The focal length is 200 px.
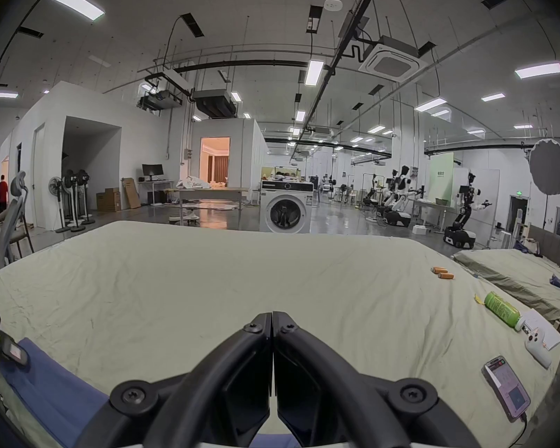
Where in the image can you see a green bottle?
(501, 307)

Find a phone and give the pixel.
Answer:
(505, 387)

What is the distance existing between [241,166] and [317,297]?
682.9 cm

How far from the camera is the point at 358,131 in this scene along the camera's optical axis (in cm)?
792.9

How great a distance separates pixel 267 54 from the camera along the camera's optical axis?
473.5cm

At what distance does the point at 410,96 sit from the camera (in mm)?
5350

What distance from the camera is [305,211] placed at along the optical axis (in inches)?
87.40

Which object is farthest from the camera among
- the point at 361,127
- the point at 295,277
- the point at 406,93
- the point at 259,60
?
the point at 361,127

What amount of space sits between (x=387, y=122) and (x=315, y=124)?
334.5 cm

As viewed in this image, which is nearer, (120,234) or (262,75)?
(120,234)

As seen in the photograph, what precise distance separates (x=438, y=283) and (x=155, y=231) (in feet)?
4.292

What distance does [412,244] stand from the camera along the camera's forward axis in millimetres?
990

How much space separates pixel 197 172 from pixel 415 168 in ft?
26.088

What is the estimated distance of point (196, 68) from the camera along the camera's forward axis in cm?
364.0

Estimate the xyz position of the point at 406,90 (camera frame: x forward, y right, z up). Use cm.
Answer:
(531.2, 472.5, 502.5)

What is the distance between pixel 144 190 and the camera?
16.917 ft

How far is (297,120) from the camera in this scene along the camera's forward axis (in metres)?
7.370

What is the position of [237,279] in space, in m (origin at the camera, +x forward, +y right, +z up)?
(0.551, -0.123, -0.162)

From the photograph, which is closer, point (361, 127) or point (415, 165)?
point (415, 165)
